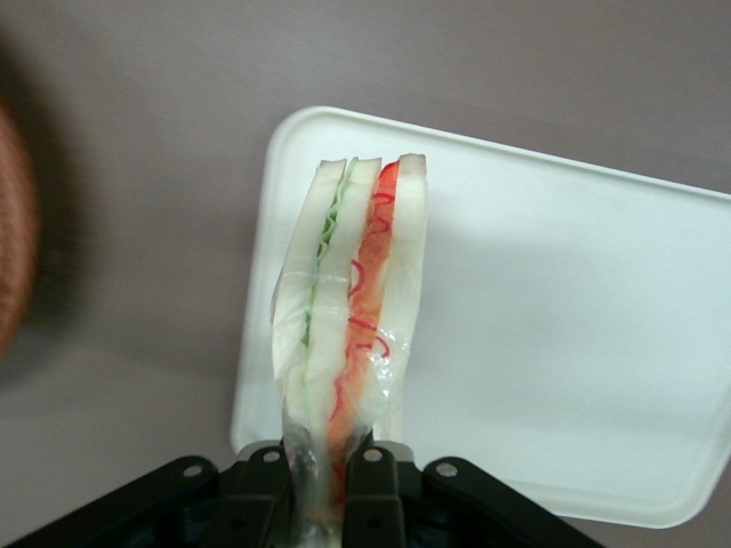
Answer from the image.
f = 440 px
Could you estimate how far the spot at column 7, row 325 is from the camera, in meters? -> Roughly 0.243 meters from the viewpoint.
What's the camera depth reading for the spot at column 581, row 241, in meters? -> Somewhere near 0.300 meters.
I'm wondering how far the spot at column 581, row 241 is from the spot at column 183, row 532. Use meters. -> My estimate is 0.285 meters.
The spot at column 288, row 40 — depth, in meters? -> Close to 0.261 meters.
